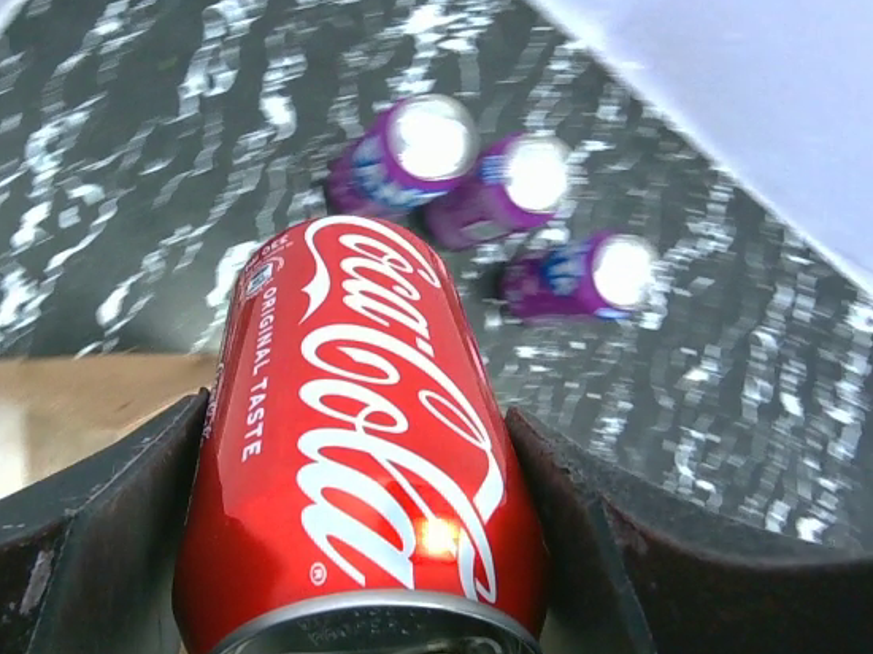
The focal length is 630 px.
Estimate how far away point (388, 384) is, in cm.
10.8
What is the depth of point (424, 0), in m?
0.52
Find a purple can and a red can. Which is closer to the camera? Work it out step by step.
Purple can: pixel (415, 154), depth ≈ 37.8 cm
Red can: pixel (362, 567), depth ≈ 8.1 cm
Comparison: 8.1 < 37.8
Answer: red can
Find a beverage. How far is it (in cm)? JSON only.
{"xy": [597, 276], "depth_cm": 42.6}
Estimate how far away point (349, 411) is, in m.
0.10
